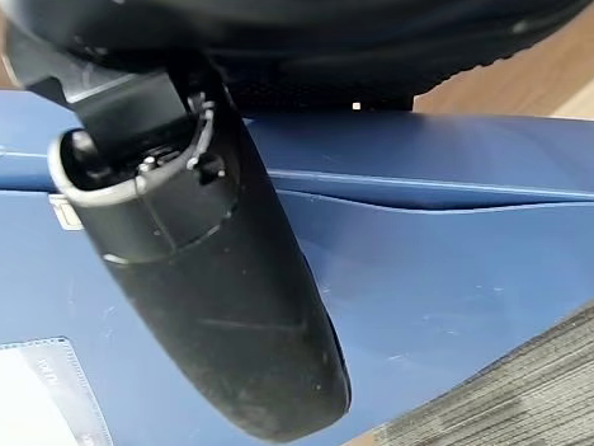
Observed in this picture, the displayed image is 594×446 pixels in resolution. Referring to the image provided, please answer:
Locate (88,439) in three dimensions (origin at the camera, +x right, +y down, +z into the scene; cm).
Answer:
(-9.2, 9.4, 16.9)

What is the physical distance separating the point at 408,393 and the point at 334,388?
0.099m

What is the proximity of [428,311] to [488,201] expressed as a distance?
0.049 m

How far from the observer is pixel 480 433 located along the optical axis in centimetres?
65.1

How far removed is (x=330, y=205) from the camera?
0.316ft

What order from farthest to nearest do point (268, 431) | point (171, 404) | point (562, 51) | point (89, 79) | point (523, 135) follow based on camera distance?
point (562, 51) > point (171, 404) > point (523, 135) > point (268, 431) > point (89, 79)

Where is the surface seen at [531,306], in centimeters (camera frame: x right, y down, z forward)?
(8.1, 2.9, 13.4)

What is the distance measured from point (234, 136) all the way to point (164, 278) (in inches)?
1.01

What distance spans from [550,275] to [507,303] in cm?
1.6

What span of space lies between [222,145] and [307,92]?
0.033 m

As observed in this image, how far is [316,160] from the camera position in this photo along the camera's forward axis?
0.095 meters

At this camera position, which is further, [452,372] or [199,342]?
[452,372]

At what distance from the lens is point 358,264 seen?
0.113 m

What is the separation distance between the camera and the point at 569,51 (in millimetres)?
590

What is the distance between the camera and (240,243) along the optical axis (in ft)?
0.202

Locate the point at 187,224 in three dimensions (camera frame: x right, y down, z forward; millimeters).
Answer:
(-17, 0, 57)

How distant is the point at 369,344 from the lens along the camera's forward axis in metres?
0.143

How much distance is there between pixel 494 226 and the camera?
4.15 inches

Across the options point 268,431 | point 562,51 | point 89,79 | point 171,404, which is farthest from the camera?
point 562,51

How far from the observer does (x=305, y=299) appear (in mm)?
74

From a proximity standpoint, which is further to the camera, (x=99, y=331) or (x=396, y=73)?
(x=99, y=331)

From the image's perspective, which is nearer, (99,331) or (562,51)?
(99,331)

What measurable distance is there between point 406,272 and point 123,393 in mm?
121
